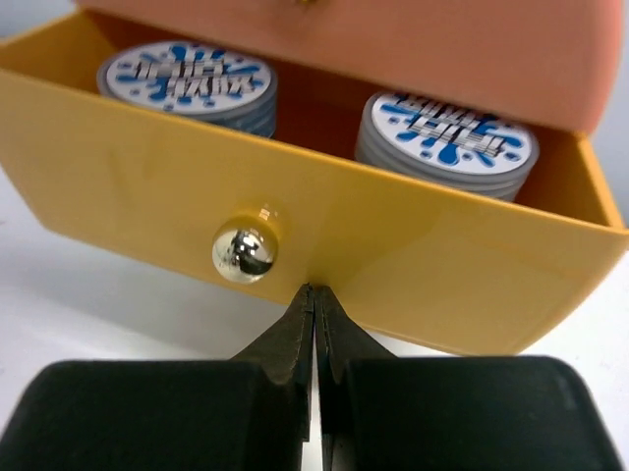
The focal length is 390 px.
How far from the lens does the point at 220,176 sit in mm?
122

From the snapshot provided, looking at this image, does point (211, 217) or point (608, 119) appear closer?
point (211, 217)

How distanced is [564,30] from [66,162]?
16.6cm

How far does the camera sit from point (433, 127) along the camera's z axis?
0.448 feet

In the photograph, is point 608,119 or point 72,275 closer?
point 72,275

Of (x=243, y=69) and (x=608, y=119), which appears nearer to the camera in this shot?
(x=243, y=69)

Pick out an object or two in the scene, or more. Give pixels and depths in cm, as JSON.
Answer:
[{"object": "orange drawer", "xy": [394, 38], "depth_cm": 12.8}, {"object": "round knob", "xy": [245, 250], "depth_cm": 12.5}]

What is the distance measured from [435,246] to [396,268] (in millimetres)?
16

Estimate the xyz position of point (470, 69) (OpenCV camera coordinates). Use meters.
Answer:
(0.049, -0.057, 0.127)

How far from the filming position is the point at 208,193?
0.128 meters

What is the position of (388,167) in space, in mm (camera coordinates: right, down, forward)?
(23, -25, 131)

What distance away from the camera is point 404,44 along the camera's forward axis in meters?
0.129

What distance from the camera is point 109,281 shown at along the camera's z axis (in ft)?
0.891

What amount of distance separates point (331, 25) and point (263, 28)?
27 millimetres

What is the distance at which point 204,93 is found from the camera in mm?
136

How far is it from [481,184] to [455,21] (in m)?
0.051

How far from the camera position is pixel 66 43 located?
156 millimetres

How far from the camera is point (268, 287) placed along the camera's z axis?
0.491ft
